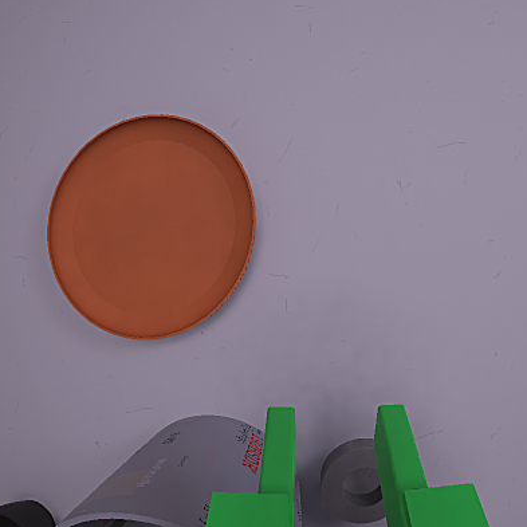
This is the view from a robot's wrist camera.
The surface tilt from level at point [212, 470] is 88°.
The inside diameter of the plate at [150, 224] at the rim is 6.0 inches.
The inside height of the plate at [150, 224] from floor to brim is 0.5 inches.
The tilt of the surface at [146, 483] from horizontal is 88°.
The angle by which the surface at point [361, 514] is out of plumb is 89°.
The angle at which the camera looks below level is 84°.
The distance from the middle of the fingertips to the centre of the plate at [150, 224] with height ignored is 5.8 inches.
